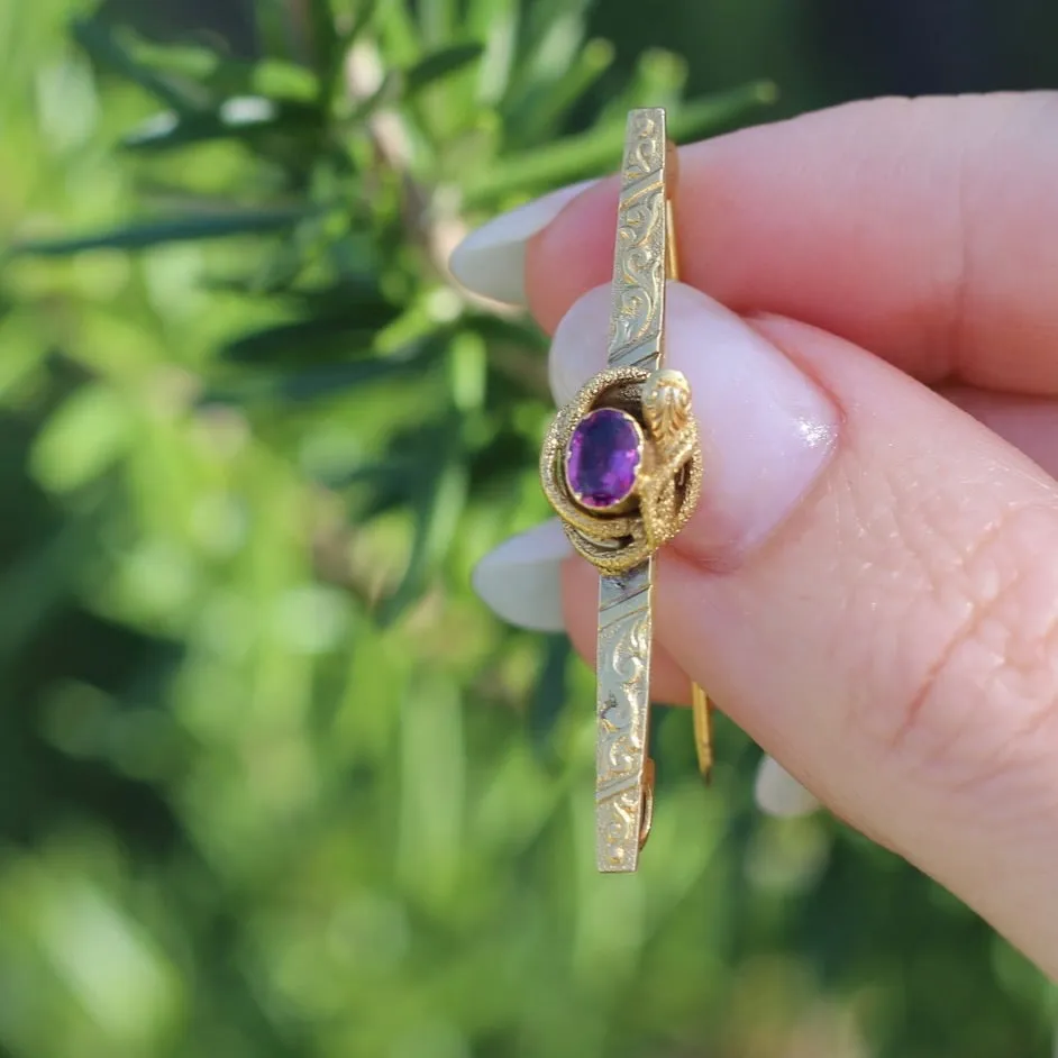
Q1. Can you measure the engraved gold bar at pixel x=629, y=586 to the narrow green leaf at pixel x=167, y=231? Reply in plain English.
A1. They're about 4 cm apart.

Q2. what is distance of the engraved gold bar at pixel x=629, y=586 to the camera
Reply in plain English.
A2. That's 11 cm.

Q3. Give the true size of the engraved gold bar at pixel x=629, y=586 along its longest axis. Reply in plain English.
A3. It's about 5 cm long.

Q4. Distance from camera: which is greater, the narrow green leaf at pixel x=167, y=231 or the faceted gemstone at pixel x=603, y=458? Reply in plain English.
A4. Looks like the narrow green leaf.

